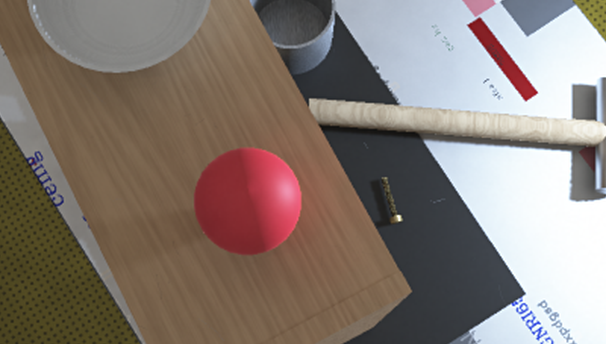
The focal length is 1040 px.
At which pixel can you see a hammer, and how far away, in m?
(503, 126), 0.991 m

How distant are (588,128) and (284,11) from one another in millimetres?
317

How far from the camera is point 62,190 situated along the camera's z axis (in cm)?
100.0

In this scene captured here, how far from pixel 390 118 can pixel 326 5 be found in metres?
0.13

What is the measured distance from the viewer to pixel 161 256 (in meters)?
0.67

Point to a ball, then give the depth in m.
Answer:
(247,200), 0.609 m

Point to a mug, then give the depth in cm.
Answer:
(296,12), 103.6 cm

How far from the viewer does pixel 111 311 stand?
175.3 centimetres

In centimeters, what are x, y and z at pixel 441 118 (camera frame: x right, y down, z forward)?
(13.2, -5.1, 99.2)

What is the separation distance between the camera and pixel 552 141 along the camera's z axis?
1.00 m

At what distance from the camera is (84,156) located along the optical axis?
2.235ft

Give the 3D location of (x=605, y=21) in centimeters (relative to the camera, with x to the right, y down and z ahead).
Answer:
(54.5, -27.1, 188.0)

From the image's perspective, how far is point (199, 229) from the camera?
0.67m

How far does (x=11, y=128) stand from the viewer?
1013 millimetres

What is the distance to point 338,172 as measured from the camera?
2.236ft
